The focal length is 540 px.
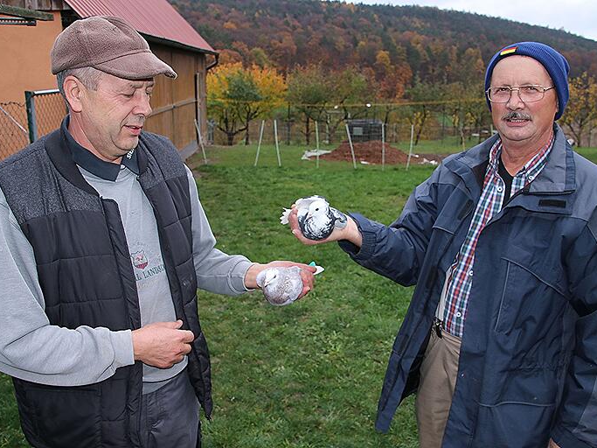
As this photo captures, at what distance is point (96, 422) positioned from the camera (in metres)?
2.01

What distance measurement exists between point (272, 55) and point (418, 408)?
210 ft

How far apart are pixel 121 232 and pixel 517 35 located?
8424 centimetres

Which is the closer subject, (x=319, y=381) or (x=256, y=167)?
(x=319, y=381)

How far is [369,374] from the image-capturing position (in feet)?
15.7

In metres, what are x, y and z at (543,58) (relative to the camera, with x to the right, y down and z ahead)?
(1.00, -0.68, 2.18)

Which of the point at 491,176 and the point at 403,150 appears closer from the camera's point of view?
the point at 491,176

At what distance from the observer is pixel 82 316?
1930mm

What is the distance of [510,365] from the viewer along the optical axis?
2.21m

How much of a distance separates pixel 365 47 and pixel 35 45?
60.4 meters

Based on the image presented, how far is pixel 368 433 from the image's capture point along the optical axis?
4023 millimetres

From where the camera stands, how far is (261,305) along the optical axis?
6196mm

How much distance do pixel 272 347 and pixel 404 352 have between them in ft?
9.30

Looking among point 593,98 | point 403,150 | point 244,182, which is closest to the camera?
point 244,182

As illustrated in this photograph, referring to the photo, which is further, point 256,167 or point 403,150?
point 403,150

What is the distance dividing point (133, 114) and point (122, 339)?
2.69 ft

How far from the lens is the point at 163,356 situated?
1936 millimetres

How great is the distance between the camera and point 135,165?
7.05 ft

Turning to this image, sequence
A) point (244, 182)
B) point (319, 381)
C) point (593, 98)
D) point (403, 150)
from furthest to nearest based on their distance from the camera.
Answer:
point (593, 98) → point (403, 150) → point (244, 182) → point (319, 381)

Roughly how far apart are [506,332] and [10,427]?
11.7 feet

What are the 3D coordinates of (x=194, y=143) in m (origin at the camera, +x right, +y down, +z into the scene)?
(-3.78, -2.94, 19.73)

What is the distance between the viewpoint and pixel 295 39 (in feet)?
222

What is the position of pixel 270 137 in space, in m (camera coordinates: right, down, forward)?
(-1.81, -5.59, 35.06)
